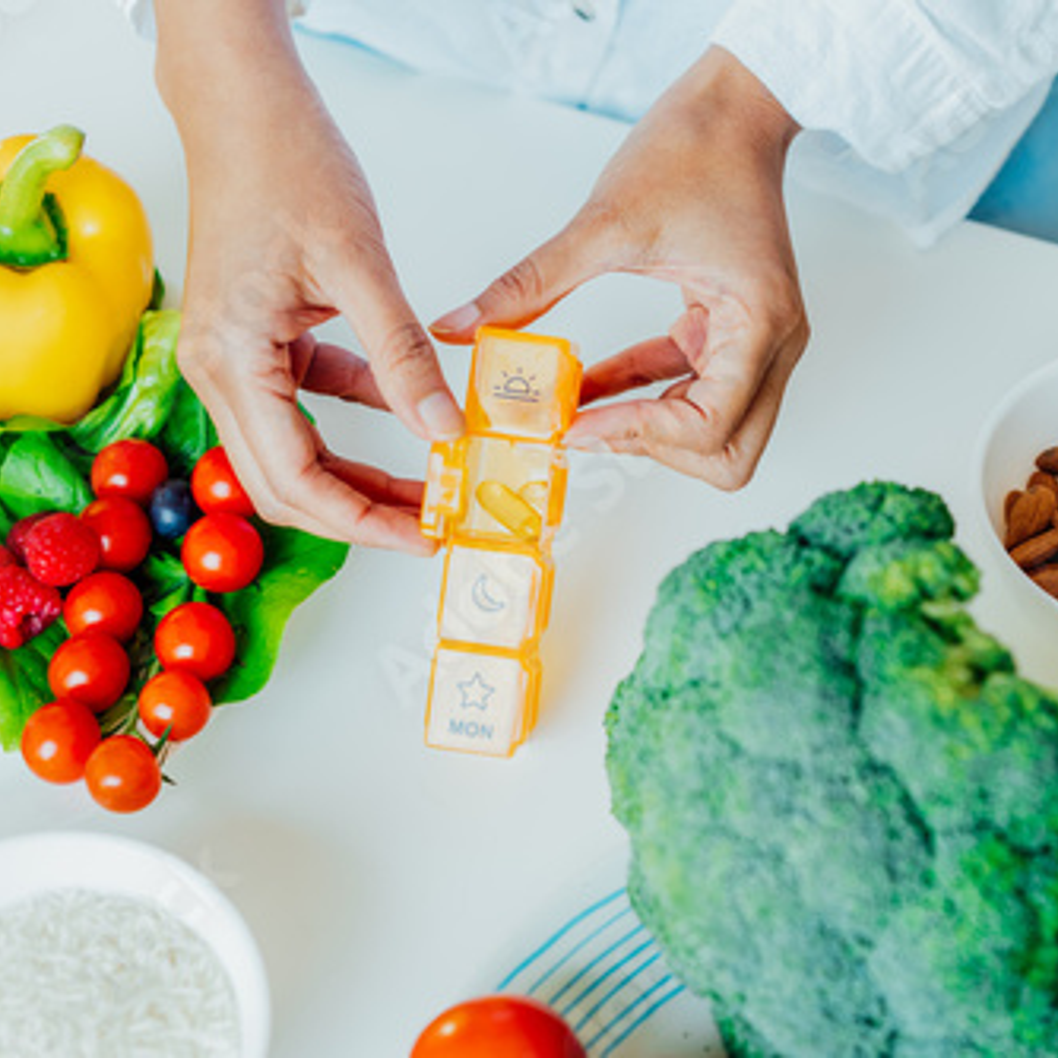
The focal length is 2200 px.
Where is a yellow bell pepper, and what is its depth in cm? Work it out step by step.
Position in the image: (17, 277)
Opposite edges: (4, 140), (30, 413)
Apparent span = √((30 - 4)² + (413 - 140)²) = 274 px
Real span ≈ 8.1 cm
Depth = focal length × real span / apparent span = 2200 × 8.1 / 274 = 65.0 cm
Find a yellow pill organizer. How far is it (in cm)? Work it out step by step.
Position in the image: (498, 540)
Opposite edges: (473, 752), (524, 334)
Apparent span = √((524 - 473)² + (752 - 334)²) = 421 px
Real span ≈ 11.4 cm
Depth = focal length × real span / apparent span = 2200 × 11.4 / 421 = 59.6 cm
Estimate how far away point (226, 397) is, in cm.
61.0
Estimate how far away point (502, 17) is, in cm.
71.8
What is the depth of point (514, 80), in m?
0.725
